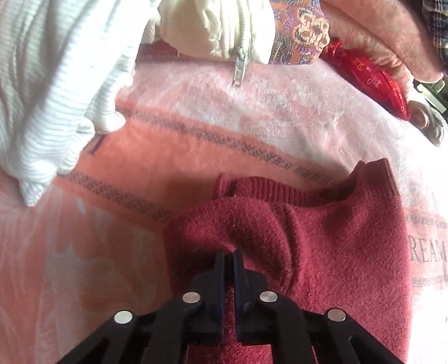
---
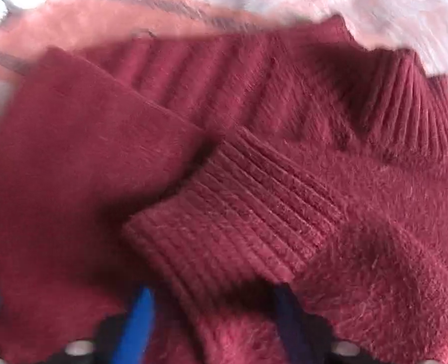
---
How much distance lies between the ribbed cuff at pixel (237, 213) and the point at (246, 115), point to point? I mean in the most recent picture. 6.3 cm
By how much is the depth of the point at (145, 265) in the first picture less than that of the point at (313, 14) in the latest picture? 5.6 cm
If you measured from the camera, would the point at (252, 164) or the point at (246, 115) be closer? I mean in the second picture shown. the point at (252, 164)
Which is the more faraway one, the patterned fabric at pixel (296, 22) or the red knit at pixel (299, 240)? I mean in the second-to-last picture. the patterned fabric
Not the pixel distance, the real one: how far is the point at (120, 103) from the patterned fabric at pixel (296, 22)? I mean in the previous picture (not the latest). 25.7 cm
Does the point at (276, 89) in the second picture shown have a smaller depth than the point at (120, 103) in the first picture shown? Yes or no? yes
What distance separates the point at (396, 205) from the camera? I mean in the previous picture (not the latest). 17.0 cm
